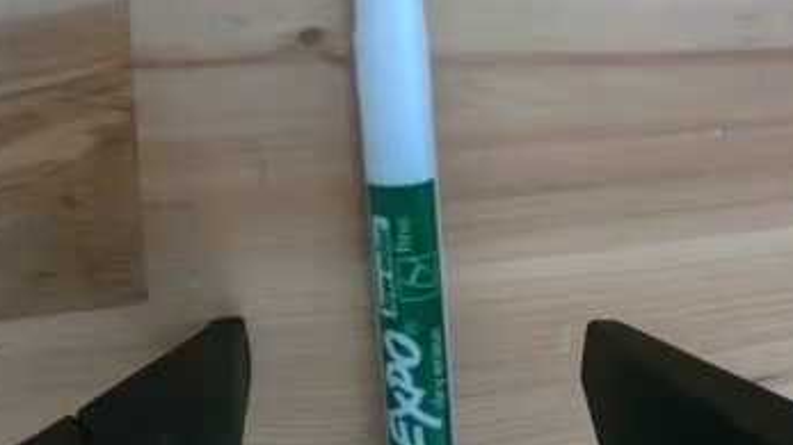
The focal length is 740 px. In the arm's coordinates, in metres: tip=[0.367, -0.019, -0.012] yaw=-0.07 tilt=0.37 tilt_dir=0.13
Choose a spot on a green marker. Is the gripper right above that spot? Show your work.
Green marker: at (396, 306)
Spot straight below the gripper: (423, 359)
Gap right in the image ≈ -0.008 m
Gap up in the image ≈ 0.012 m
Image right, in the arm's axes = (cos(yaw), sin(yaw)) = (cos(-0.07), sin(-0.07)) = (0.998, -0.070)
Image up, in the arm's axes = (-sin(yaw), cos(yaw)) = (0.070, 0.998)
Move = gap right * image right + gap up * image up = -0.008 * (0.998, -0.070) + 0.012 * (0.070, 0.998) = (-0.007, 0.013) m
Target = tip + move = (0.367, -0.019) + (-0.007, 0.013) = (0.360, -0.006) m
Distance to move = sqrt((-0.007)^2 + 0.013^2) = 0.015 m
Lined up (within 0.02 m)? 0.015 < 0.02, so yes
